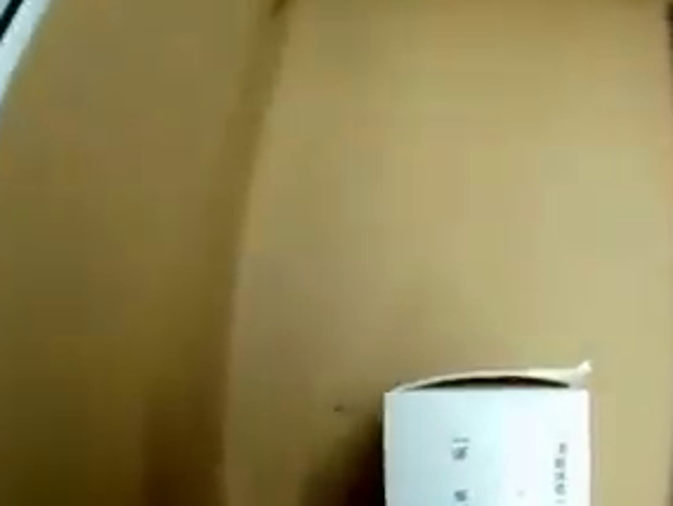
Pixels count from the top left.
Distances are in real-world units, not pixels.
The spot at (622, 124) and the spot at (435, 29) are 6.3 centimetres apart.
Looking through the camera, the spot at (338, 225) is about 13.1 centimetres away.
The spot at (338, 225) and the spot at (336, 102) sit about 3.7 centimetres from each other.
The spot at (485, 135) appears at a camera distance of 13.2 centimetres.
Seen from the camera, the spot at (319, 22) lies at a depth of 14.7 centimetres.
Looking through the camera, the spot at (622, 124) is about 12.8 centimetres away.
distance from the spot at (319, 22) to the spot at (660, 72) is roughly 10.8 centimetres
